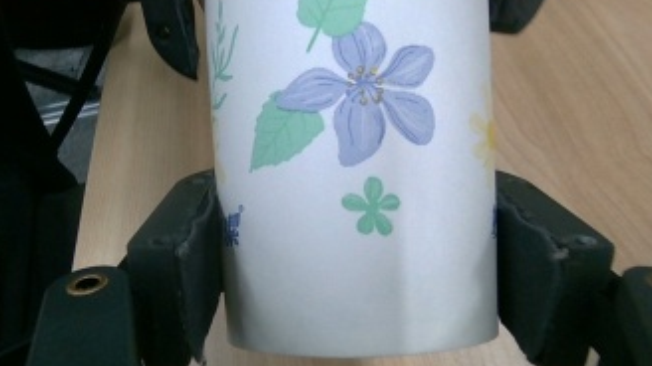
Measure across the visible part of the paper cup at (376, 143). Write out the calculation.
Physical size ≈ 5.2 cm
Endpoints: (216, 151), (494, 138)
Size in the image = √((494 - 216)² + (151 - 138)²) = 278 px
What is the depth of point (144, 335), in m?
0.068
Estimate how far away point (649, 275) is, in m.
0.065
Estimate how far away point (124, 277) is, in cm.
6.7
